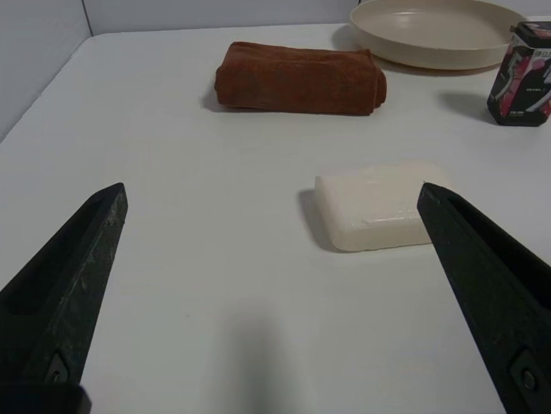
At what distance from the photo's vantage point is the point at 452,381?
206mm

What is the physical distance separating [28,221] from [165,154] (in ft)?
0.399

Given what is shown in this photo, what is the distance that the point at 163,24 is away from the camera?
0.570 m

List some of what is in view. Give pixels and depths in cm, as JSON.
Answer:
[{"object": "towel", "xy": [300, 79], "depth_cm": 37.6}, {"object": "plate", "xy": [435, 30], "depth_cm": 54.4}]

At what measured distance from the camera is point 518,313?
82 millimetres

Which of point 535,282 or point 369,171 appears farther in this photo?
point 369,171

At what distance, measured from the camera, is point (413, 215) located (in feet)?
0.816

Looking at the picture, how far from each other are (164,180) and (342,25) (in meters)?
0.399

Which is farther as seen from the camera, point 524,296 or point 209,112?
point 209,112

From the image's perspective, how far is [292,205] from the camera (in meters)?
0.297

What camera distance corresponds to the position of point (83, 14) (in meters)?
0.538

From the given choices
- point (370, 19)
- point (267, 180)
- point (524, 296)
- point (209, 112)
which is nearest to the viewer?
point (524, 296)

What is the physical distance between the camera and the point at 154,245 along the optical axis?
0.870 feet

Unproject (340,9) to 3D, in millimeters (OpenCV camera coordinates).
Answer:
(94, -291, 591)

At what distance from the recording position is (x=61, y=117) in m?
0.389

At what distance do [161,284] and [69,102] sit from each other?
0.918 feet

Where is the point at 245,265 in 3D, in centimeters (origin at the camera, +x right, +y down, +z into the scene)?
(-2.0, 3.7, 25.5)

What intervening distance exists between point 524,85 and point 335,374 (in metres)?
0.291
